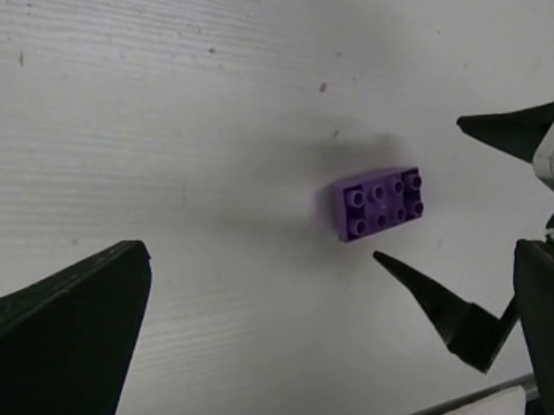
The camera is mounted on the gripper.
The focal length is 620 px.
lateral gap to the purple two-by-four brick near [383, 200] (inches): 1 right
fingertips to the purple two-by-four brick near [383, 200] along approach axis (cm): 13
